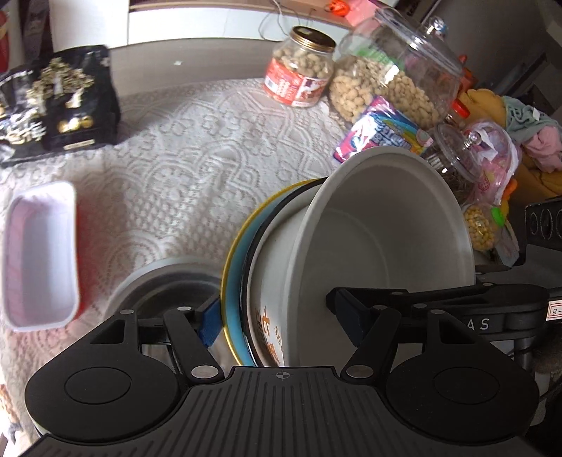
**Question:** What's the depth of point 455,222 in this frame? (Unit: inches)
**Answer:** 5.4 inches

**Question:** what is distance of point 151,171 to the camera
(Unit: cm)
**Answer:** 32.2 centimeters

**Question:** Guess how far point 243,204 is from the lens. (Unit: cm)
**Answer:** 34.7 centimeters

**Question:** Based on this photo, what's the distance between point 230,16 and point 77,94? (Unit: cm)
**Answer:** 141.5 centimeters

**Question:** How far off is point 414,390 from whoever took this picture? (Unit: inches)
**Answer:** 1.9 inches

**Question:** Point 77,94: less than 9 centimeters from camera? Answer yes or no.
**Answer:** no

